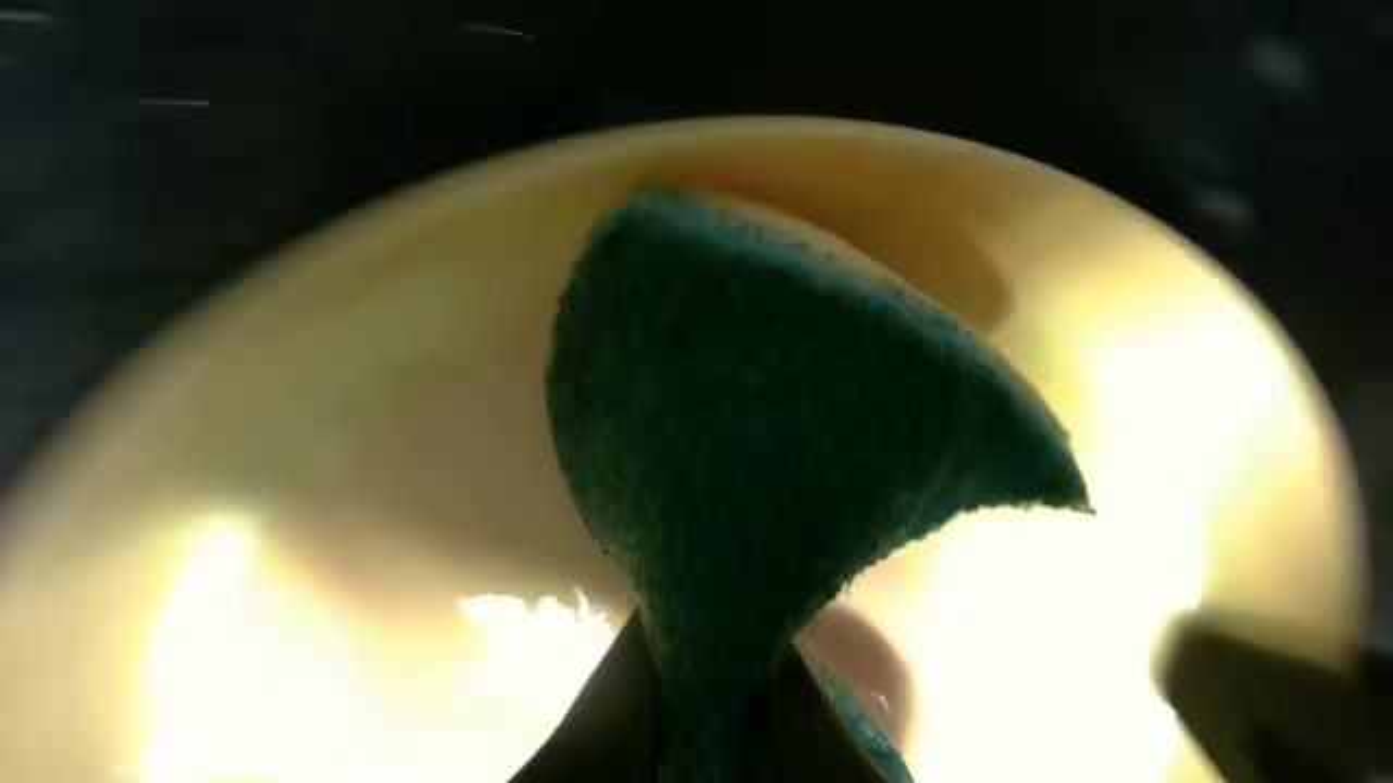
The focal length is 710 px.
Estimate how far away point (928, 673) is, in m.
0.116
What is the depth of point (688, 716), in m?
0.077
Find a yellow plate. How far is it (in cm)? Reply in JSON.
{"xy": [329, 479], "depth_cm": 9.2}
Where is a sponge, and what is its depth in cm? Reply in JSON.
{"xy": [762, 438], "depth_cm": 7.6}
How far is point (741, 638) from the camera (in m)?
0.077
